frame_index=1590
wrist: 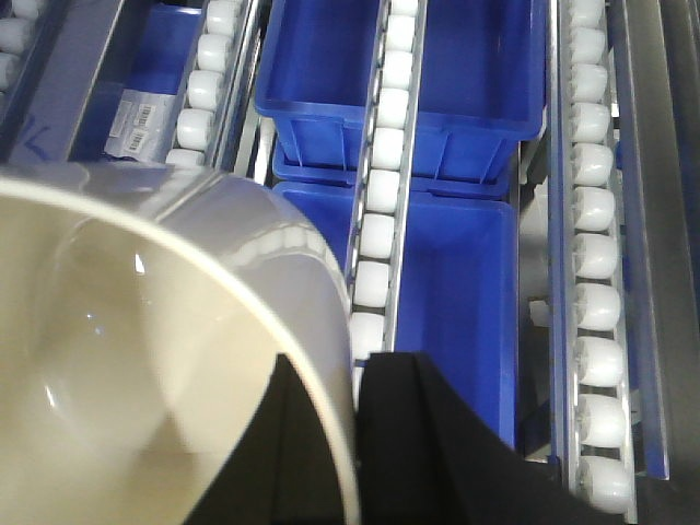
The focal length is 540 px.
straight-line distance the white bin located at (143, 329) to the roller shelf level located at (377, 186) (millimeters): 249
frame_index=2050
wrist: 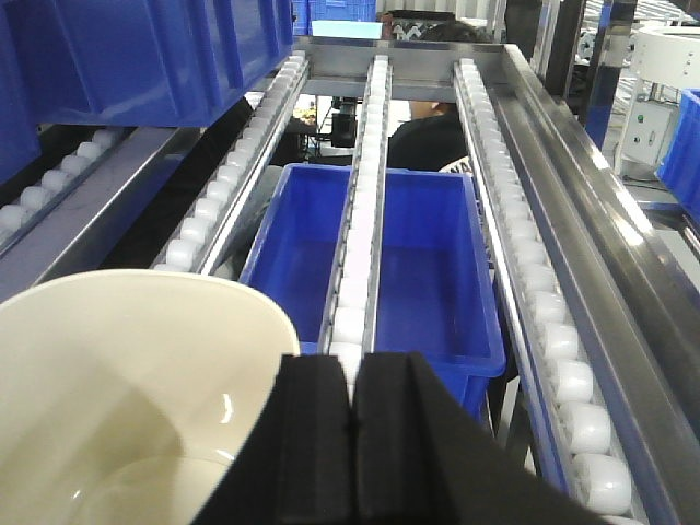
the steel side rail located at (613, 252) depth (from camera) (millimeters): 480
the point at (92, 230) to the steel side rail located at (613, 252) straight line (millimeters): 438
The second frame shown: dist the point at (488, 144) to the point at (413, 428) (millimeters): 596
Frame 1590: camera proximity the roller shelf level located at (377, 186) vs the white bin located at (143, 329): white bin
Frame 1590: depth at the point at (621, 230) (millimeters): 408
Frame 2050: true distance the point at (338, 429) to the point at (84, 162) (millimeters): 570
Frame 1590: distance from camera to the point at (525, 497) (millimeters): 69
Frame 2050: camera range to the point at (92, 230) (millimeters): 431
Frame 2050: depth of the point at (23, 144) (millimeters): 543
